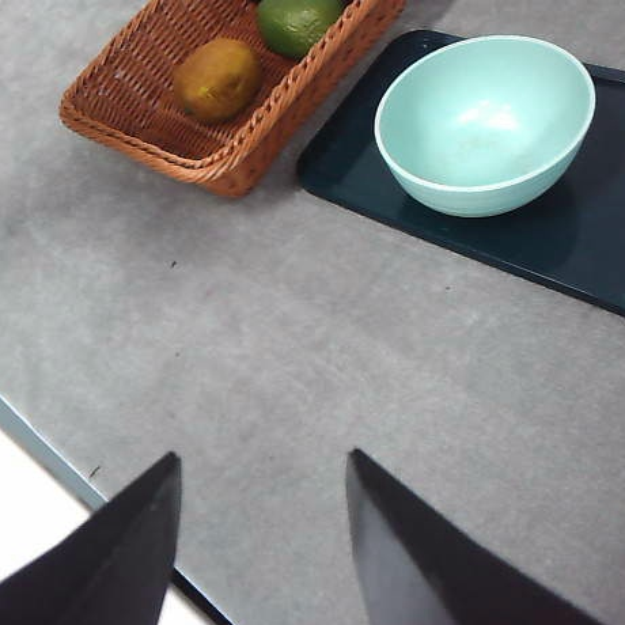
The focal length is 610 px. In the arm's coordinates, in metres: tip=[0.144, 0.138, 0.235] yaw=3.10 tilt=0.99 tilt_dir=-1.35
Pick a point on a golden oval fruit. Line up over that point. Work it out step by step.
Golden oval fruit: pixel (216, 76)
Spot straight below the gripper: (423, 617)
Error right in the image ≈ -0.094 m
Error up in the image ≈ 0.361 m
Image right, in the arm's axes = (cos(yaw), sin(yaw)) = (cos(3.10), sin(3.10)) = (-0.999, 0.042)
Image up, in the arm's axes = (-sin(yaw), cos(yaw)) = (-0.042, -0.999)
Move = error right × image right + error up × image up = -0.094 × (-0.999, 0.042) + 0.361 × (-0.042, -0.999) = (0.079, -0.365) m
Target = tip + move = (0.144, 0.138) + (0.079, -0.365) = (0.223, -0.227) m
Distance to move = √(0.079² + (-0.365)²) = 0.373 m
Lined up already (within 0.02 m)? 0.373 ≥ 0.02, so no
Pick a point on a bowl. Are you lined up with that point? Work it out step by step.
Bowl: pixel (484, 122)
Spot straight below the gripper: (423, 617)
Error right in the image ≈ 0.081 m
Error up in the image ≈ 0.292 m
Image right, in the arm's axes = (cos(yaw), sin(yaw)) = (cos(3.10), sin(3.10)) = (-0.999, 0.042)
Image up, in the arm's axes = (-sin(yaw), cos(yaw)) = (-0.042, -0.999)
Move = error right × image right + error up × image up = 0.081 × (-0.999, 0.042) + 0.292 × (-0.042, -0.999) = (-0.093, -0.288) m
Target = tip + move = (0.144, 0.138) + (-0.093, -0.288) = (0.051, -0.150) m
Distance to move = √((-0.093)² + (-0.288)²) = 0.303 m
Lined up (within 0.02 m)? 0.303 ≥ 0.02, so no
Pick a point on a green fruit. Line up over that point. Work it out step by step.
Green fruit: pixel (300, 22)
Spot straight below the gripper: (423, 617)
Error right in the image ≈ -0.027 m
Error up in the image ≈ 0.392 m
Image right, in the arm's axes = (cos(yaw), sin(yaw)) = (cos(3.10), sin(3.10)) = (-0.999, 0.042)
Image up, in the arm's axes = (-sin(yaw), cos(yaw)) = (-0.042, -0.999)
Move = error right × image right + error up × image up = -0.027 × (-0.999, 0.042) + 0.392 × (-0.042, -0.999) = (0.011, -0.393) m
Target = tip + move = (0.144, 0.138) + (0.011, -0.393) = (0.155, -0.255) m
Distance to move = √(0.011² + (-0.393)²) = 0.393 m
Lined up already (within 0.02 m)? 0.393 ≥ 0.02, so no
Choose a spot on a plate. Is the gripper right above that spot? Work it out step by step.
Plate: pixel (617, 204)
Spot straight below the gripper: (423, 617)
Error right in the image ≈ 0.141 m
Error up in the image ≈ 0.214 m
Image right, in the arm's axes = (cos(yaw), sin(yaw)) = (cos(3.10), sin(3.10)) = (-0.999, 0.042)
Image up, in the arm's axes = (-sin(yaw), cos(yaw)) = (-0.042, -0.999)
Move = error right × image right + error up × image up = 0.141 × (-0.999, 0.042) + 0.214 × (-0.042, -0.999) = (-0.150, -0.208) m
Target = tip + move = (0.144, 0.138) + (-0.150, -0.208) = (-0.006, -0.070) m
Distance to move = √((-0.150)² + (-0.208)²) = 0.256 m
Lined up (within 0.02 m)? 0.256 ≥ 0.02, so no
